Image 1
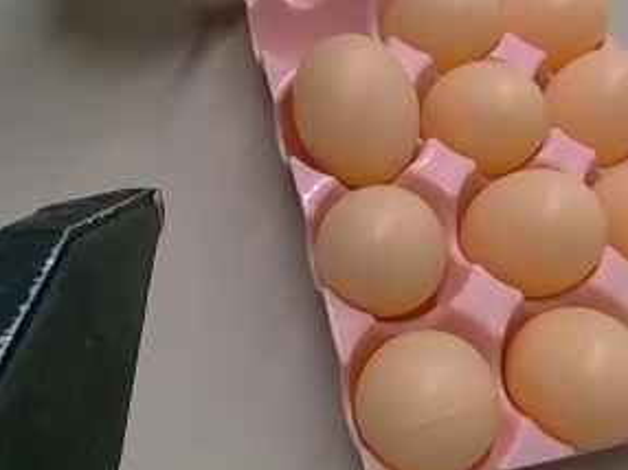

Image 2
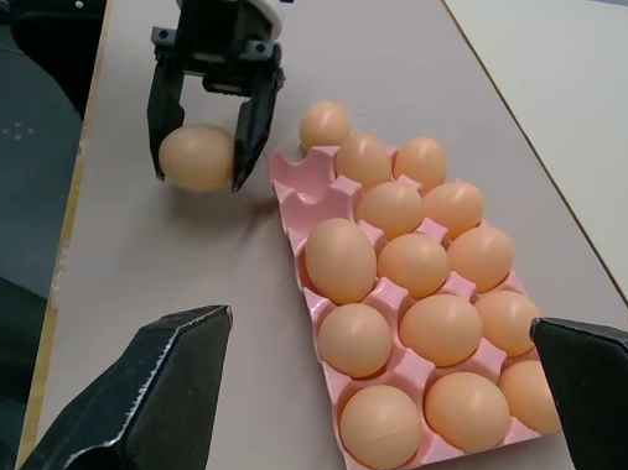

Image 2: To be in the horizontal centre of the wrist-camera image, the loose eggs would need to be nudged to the left.
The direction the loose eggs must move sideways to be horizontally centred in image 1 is left.
